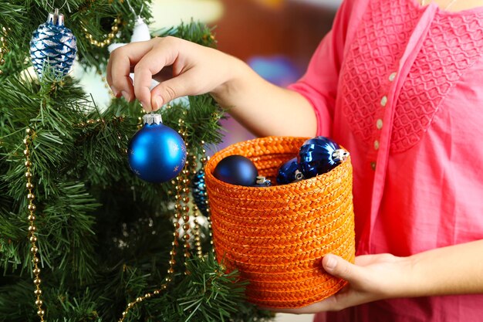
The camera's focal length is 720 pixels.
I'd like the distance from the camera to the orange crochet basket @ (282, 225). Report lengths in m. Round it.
The camera is 0.75 meters from the orange crochet basket @ (282, 225).

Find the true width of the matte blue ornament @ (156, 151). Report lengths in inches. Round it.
roughly 2 inches

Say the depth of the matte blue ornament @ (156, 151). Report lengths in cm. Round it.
It's 73 centimeters away.

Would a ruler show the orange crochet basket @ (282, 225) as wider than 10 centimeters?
yes

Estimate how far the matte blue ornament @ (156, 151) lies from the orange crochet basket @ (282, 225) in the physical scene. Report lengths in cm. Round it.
Roughly 15 centimeters in a straight line.

